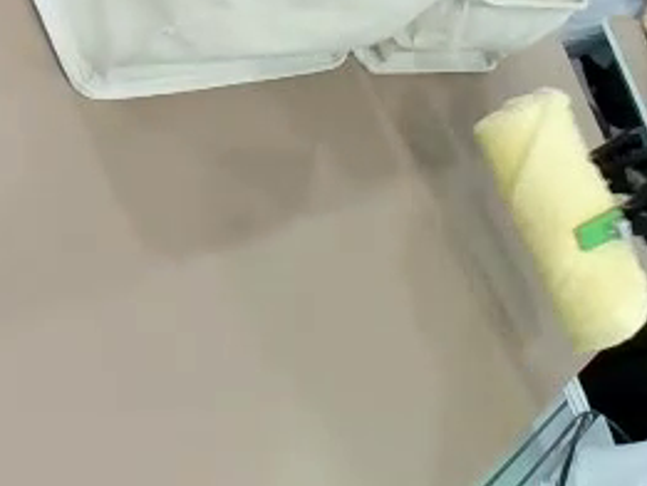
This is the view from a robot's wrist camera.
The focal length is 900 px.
(1) Tell me how far into the scene the yellow towel at pixel column 563, row 221 sits, measured from the camera.
Solution: 0.688 m.
(2) Where along the depth axis is the spot at pixel column 244, row 97, counting from the camera?
Solution: 0.573 m.
(3) Guess how far the spot at pixel column 122, row 452 is from the lens.
Solution: 0.399 m.
(4) Which one is more distant from the lens: the spot at pixel column 546, row 388 or the spot at pixel column 117, row 164?
Solution: The spot at pixel column 546, row 388.
